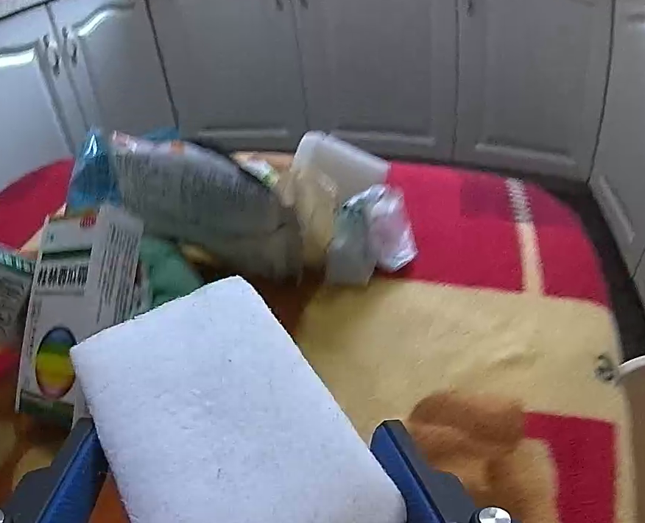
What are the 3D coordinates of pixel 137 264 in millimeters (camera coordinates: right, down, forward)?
(-88, 0, 204)

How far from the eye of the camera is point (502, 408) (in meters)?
0.19

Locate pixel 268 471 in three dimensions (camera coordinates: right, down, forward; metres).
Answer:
(-0.010, 0.042, 0.084)

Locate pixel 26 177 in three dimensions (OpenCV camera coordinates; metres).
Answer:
(-0.328, -0.105, 0.430)

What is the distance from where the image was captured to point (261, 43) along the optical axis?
1.22 m

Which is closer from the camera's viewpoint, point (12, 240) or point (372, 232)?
point (372, 232)

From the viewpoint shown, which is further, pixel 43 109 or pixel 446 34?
pixel 446 34

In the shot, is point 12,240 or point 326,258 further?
point 12,240

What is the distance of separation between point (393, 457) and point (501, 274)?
0.20 m

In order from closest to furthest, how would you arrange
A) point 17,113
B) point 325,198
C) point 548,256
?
point 325,198 → point 548,256 → point 17,113

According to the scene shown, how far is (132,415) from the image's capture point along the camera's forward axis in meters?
0.09

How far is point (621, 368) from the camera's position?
208 mm

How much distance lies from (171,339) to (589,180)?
1467 millimetres

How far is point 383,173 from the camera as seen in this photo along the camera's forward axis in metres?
0.29

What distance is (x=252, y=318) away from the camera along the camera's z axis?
0.376 feet

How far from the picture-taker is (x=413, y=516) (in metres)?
0.08

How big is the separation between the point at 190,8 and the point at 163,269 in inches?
49.41

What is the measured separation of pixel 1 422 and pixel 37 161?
0.85 metres

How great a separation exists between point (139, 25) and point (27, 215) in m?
1.06

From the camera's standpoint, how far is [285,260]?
0.24 metres

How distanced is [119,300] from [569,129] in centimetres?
136.5

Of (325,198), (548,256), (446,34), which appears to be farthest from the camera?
(446,34)

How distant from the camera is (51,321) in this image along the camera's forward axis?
0.18 meters
